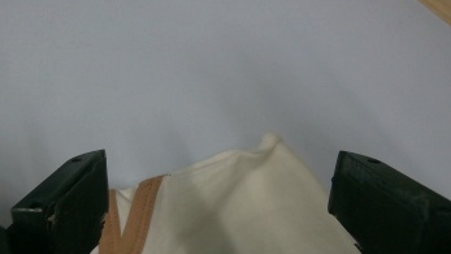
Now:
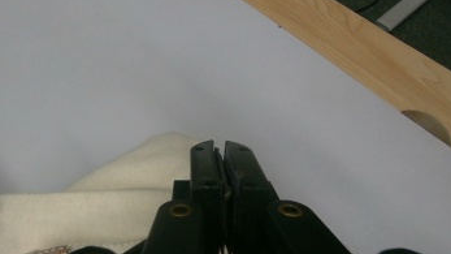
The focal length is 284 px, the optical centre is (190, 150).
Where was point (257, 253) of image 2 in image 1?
on the gripper
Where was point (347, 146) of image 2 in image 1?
out of view
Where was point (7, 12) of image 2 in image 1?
[192, 94]
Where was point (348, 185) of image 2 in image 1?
out of view
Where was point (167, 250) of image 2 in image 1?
on the gripper
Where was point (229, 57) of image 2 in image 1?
out of view
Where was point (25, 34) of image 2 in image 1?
[216, 140]
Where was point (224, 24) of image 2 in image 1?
out of view
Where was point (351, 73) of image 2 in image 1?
out of view
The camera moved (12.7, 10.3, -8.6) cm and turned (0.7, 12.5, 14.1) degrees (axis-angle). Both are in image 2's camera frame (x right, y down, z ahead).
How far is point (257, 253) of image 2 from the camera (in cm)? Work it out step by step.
Same point in image 1: it moves with the camera, so can't triangulate
Depth by eye ≈ 8.1 cm
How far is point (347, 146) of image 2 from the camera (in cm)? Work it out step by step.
Same point in image 1: out of view, so can't triangulate
Depth by eye ≈ 21.2 cm
